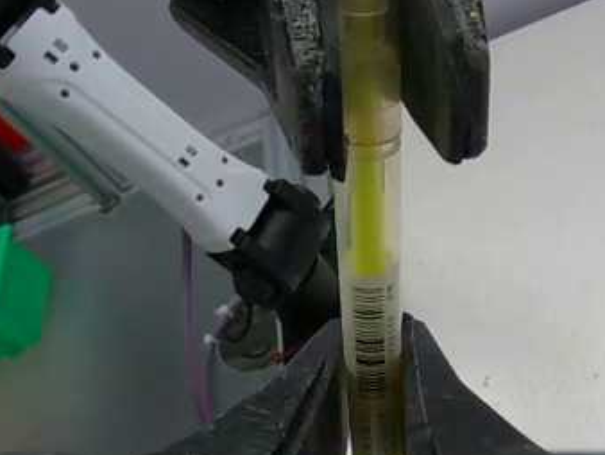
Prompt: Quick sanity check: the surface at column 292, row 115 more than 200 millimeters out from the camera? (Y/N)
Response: N

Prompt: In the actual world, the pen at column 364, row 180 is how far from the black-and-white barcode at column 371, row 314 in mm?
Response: approx. 27 millimeters

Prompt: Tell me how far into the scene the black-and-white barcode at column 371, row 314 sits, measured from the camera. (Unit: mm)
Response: approx. 112 millimeters

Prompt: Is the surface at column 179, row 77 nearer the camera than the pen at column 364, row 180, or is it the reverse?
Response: the pen at column 364, row 180

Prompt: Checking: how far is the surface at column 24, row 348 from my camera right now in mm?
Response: approx. 801 millimeters

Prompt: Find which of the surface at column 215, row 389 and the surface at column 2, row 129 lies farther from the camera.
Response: the surface at column 2, row 129

